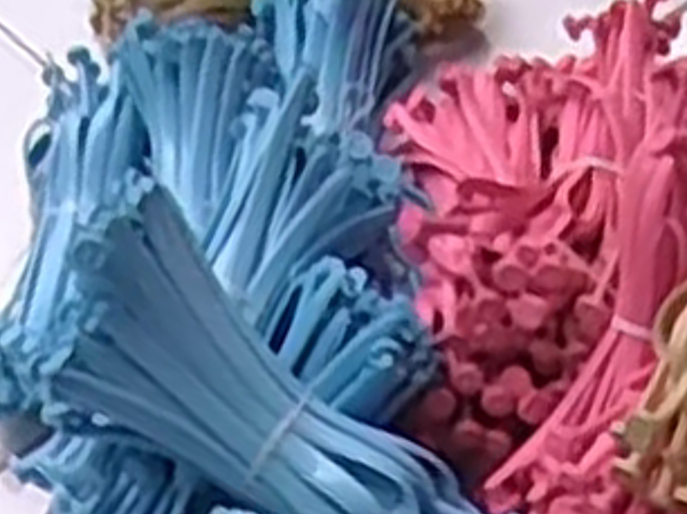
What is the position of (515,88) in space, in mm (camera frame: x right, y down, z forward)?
(81, -80, 772)

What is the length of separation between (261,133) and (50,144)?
0.468 ft

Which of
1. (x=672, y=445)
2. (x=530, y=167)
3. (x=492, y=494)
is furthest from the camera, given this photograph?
(x=530, y=167)

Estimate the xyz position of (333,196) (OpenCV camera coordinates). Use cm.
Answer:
(-0.4, -2.6, 68.3)

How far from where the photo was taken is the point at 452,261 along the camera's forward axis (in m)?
0.66

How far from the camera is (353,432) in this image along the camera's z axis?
61.3 centimetres

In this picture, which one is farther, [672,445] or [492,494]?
[492,494]

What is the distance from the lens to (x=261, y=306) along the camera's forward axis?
2.185 feet

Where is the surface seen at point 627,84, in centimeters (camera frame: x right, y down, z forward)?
(12.1, -7.4, 69.3)

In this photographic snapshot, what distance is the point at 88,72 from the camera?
0.82 m

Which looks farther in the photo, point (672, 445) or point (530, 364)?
point (530, 364)

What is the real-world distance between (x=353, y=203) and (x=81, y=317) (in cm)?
14.2

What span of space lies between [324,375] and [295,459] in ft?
0.14

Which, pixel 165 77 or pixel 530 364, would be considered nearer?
pixel 530 364

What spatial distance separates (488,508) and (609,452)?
7.8 cm

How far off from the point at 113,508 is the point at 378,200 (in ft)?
0.56

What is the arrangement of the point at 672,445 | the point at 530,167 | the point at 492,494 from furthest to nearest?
1. the point at 530,167
2. the point at 492,494
3. the point at 672,445

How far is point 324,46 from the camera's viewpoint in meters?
0.81

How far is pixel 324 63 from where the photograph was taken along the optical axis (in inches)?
31.68

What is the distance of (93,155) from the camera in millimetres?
777

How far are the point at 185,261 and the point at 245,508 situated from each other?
9.3 cm

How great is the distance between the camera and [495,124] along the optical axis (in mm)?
755

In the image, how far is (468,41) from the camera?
2.822 feet
